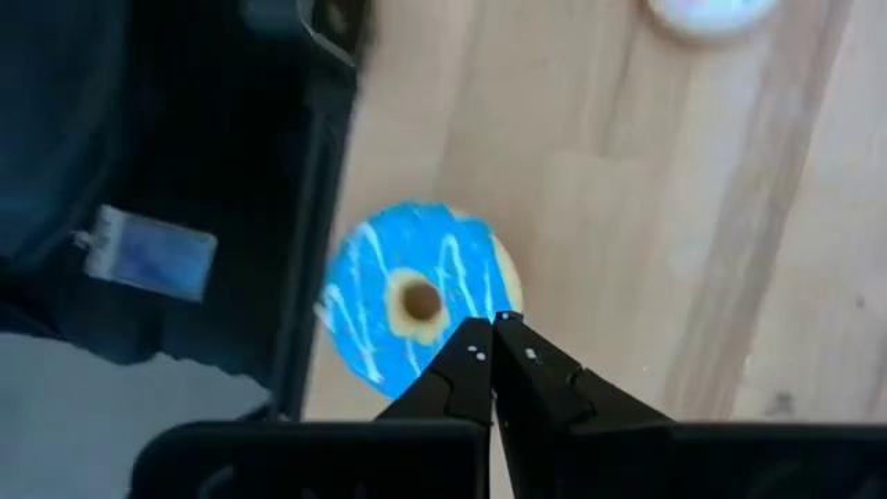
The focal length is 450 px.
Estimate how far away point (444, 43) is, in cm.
19.4
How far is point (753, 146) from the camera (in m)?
0.171
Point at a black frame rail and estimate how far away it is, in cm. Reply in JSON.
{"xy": [312, 208], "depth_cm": 21.3}
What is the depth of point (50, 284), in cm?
46.0
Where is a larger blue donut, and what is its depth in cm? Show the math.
Position in the image: (417, 297)
Opposite edges: (334, 343), (489, 229)
Span in pixels = √((489 - 334)² + (343 - 229)²) = 192 px
Actual span ≈ 7.9 cm
Depth = focal length · actual span / span in pixels = 450 · 7.9 / 192 = 18.5 cm
